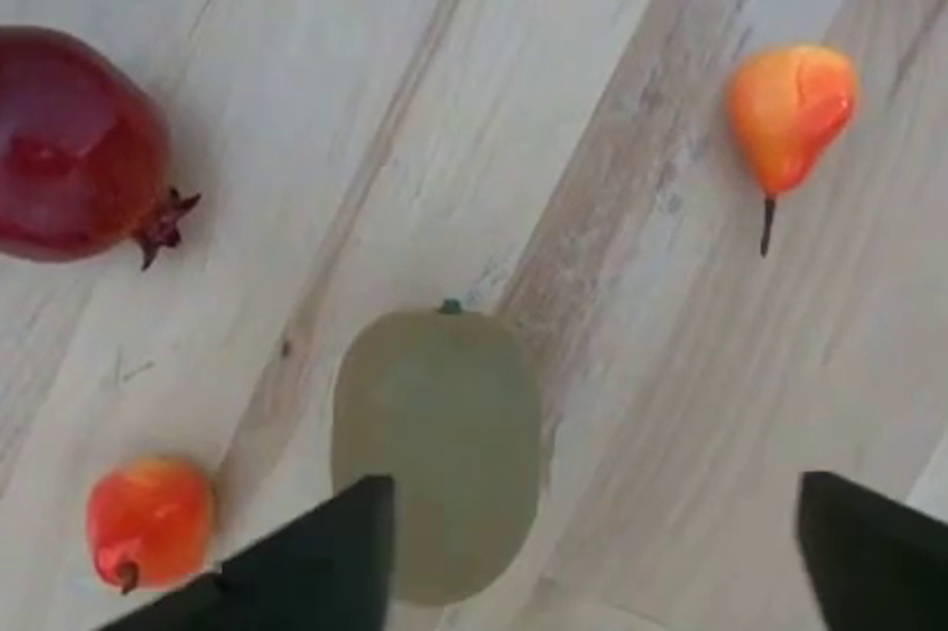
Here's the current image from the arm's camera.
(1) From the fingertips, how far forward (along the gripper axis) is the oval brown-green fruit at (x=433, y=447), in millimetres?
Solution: 47 mm
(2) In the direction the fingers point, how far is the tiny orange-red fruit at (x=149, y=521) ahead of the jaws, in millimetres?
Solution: 56 mm
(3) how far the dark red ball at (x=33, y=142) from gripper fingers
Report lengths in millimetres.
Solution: 123 mm
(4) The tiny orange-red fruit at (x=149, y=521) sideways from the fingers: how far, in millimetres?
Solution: left by 98 mm
